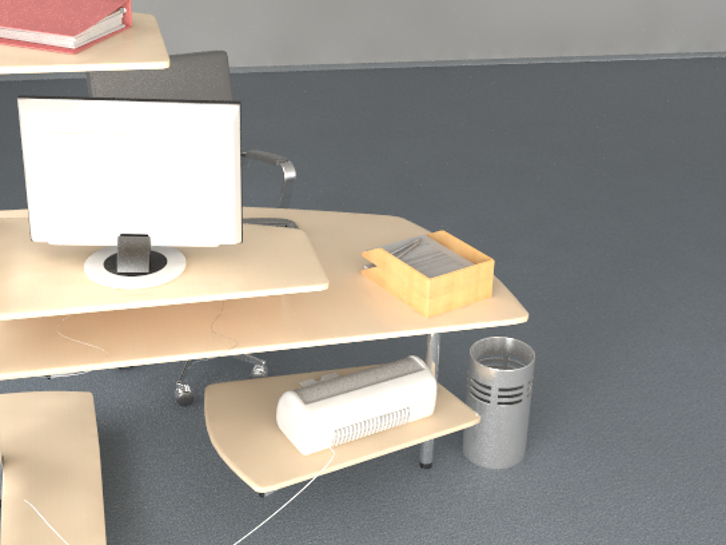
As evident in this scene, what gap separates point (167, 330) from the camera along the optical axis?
3066 mm

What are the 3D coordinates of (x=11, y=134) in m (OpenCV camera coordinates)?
(-1.82, -0.72, 6.32)

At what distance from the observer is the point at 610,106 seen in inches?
279

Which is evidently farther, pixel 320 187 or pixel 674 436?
pixel 320 187

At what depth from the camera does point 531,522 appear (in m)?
3.55

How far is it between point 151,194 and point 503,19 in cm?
516

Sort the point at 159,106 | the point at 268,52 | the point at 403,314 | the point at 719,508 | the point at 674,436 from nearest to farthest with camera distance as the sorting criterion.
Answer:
the point at 159,106 → the point at 403,314 → the point at 719,508 → the point at 674,436 → the point at 268,52

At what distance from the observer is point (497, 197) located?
5775 mm

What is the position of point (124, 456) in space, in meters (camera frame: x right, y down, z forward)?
(-0.74, 0.57, 3.83)

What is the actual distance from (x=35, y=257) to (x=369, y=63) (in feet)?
15.7

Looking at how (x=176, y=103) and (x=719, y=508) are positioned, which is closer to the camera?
(x=176, y=103)

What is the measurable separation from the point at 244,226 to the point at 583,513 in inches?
53.3

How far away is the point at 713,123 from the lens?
270 inches

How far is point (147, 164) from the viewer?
2914mm

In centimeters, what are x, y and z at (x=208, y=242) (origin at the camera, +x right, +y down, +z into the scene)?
(-38, -8, 301)

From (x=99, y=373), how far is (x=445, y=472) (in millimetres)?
1306

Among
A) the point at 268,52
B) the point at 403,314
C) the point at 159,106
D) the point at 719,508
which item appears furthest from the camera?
the point at 268,52

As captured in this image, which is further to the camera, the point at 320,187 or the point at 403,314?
the point at 320,187

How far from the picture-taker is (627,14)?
310 inches

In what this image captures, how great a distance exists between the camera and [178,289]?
293 cm

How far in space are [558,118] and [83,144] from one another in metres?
4.41

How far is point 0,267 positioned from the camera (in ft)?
9.88

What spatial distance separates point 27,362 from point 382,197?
3004mm
